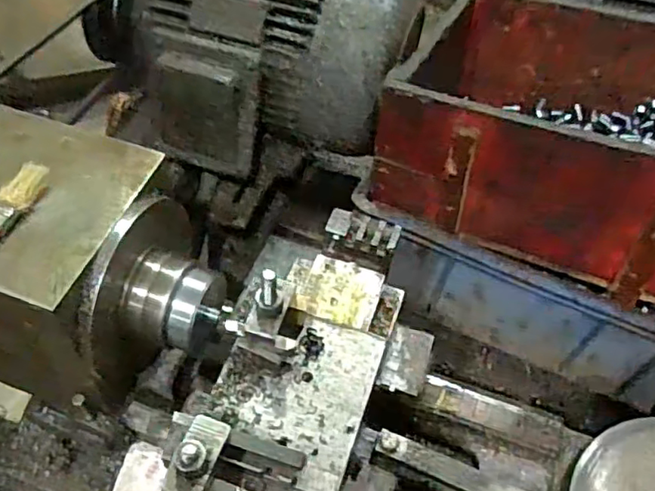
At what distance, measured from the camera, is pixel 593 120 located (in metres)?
0.717

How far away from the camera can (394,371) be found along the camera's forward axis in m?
0.531

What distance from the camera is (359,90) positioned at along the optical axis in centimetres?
63.9

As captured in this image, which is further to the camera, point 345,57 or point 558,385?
point 558,385

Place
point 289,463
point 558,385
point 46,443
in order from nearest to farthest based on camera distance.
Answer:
1. point 289,463
2. point 46,443
3. point 558,385

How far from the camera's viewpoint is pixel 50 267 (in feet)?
1.278

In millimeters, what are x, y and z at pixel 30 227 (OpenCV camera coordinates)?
(-209, -12, 405)

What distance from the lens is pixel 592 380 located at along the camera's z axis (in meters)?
0.693

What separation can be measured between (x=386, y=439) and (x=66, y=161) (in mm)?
335

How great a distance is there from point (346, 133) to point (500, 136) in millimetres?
170

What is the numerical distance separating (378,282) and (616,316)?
0.243 meters

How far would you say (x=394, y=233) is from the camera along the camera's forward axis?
1.894 ft

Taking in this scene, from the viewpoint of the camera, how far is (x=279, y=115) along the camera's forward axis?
26.47 inches

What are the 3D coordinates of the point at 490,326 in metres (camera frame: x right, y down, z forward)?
(0.188, 0.097, 0.712)

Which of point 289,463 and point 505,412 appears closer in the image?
point 289,463

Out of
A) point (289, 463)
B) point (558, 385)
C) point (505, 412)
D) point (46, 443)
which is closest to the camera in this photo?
point (289, 463)

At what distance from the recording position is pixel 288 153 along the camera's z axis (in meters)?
0.742

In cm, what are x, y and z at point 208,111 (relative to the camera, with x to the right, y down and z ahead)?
(-13.0, -14.2, 64.7)

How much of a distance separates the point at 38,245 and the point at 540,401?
55.6 cm

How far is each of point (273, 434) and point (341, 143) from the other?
0.350 metres

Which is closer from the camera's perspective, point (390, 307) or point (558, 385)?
point (390, 307)

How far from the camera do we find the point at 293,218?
0.820m

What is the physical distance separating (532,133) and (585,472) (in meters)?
0.287
